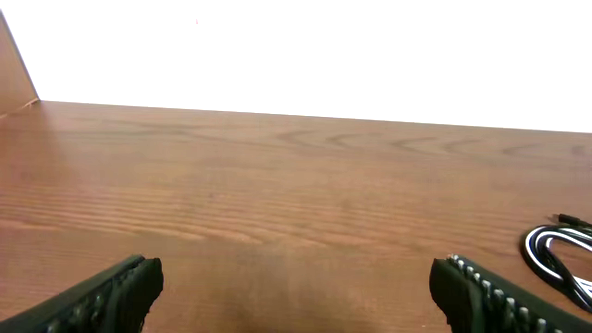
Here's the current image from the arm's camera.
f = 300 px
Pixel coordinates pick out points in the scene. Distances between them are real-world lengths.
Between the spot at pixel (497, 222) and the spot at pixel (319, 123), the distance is 34 cm.
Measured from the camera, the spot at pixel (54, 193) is 37 cm away.
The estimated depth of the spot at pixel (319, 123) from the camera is 59 cm.
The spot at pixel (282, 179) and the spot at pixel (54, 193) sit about 29 cm from each other.
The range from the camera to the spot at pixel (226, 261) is 30 cm.
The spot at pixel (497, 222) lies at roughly 37 cm from the camera.
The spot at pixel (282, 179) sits 42 cm from the camera.
